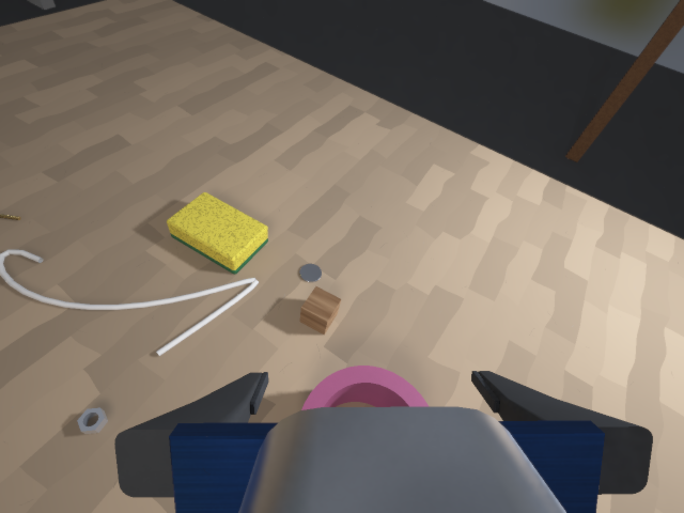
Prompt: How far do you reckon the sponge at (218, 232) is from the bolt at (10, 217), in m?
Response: 0.216 m

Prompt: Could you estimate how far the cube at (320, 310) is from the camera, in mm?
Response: 344 mm

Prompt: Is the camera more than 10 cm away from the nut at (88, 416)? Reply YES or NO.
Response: YES

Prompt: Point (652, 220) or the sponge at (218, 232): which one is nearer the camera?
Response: the sponge at (218, 232)

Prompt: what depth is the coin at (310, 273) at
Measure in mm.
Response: 399 mm

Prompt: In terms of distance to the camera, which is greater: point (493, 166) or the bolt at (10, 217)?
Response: point (493, 166)

